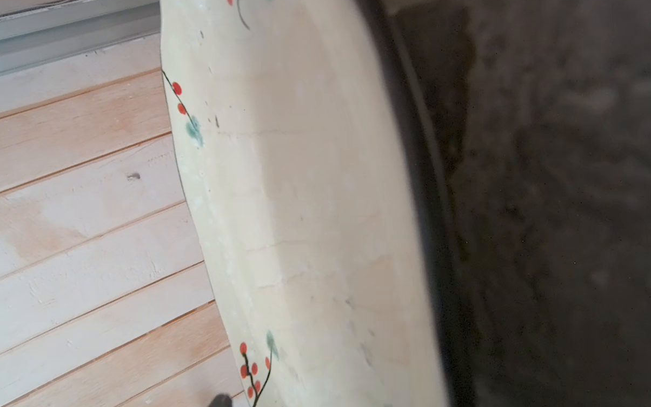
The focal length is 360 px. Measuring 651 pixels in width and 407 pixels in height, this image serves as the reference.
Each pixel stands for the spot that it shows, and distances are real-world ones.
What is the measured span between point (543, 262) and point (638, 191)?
1.8cm

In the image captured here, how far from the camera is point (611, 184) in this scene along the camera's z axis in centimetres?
4.2

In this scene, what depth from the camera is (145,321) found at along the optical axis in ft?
1.303

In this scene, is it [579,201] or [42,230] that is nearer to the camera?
[579,201]

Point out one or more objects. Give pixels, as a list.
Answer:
- cream plate [299, 198]

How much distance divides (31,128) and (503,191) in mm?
382

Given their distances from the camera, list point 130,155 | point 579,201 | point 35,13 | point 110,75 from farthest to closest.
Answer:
point 130,155
point 110,75
point 35,13
point 579,201

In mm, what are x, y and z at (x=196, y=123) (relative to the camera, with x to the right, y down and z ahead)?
(-56, -32, 154)

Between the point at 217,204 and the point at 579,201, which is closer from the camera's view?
the point at 579,201

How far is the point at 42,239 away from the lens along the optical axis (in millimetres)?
333

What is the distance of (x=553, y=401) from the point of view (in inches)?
2.53

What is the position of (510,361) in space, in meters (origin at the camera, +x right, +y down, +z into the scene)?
(0.035, 0.028, 0.070)

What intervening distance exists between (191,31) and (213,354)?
41.1 centimetres

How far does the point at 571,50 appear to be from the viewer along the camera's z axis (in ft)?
0.132

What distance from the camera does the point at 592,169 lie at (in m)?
0.043

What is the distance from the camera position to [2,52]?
261 mm

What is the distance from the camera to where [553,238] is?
0.168 feet

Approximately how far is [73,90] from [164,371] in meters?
0.302
